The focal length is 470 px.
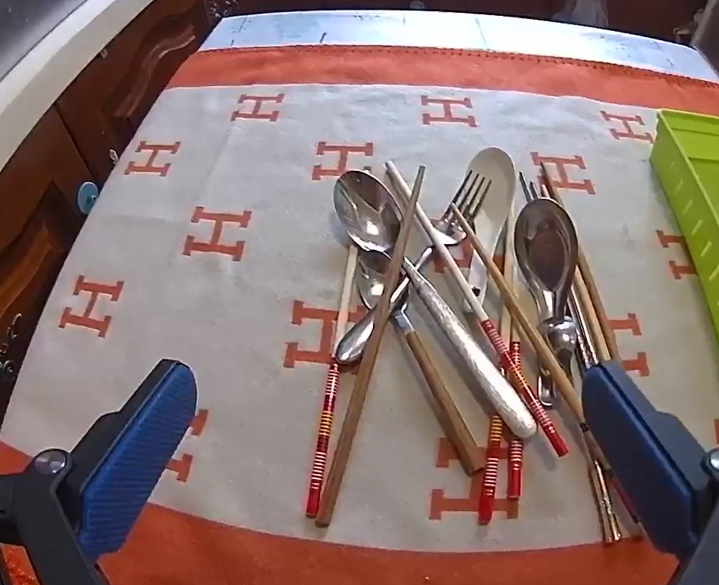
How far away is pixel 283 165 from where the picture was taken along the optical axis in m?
0.354

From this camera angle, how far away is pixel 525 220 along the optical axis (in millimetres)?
276

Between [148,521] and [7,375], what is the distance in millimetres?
238

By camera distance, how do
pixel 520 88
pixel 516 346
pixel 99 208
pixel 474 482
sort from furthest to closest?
pixel 520 88 → pixel 99 208 → pixel 516 346 → pixel 474 482

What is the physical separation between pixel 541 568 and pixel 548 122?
1.140 ft

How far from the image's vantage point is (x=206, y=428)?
0.248 m

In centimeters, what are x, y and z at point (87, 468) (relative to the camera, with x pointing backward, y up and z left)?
(-7.0, -3.4, 4.9)

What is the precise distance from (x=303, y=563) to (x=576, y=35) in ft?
1.945

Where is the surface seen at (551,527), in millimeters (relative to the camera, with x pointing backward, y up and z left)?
(-205, -126, -96)

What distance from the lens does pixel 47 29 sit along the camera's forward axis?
0.357 meters

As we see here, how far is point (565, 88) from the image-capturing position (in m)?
0.391

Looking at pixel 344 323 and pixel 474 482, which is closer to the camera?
pixel 474 482

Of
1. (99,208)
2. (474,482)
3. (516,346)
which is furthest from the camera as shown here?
(99,208)

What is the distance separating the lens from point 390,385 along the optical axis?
0.843ft

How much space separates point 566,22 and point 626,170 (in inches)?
33.10

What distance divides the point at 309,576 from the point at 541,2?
1.194 metres

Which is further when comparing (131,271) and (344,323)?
(131,271)

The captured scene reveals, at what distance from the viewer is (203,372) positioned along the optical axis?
0.873ft

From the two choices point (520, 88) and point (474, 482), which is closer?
point (474, 482)

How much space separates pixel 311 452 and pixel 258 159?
0.769 ft

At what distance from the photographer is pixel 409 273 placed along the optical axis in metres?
0.283

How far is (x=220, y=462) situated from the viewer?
0.778 feet

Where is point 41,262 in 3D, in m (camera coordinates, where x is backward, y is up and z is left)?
(-0.390, 0.017, 0.322)
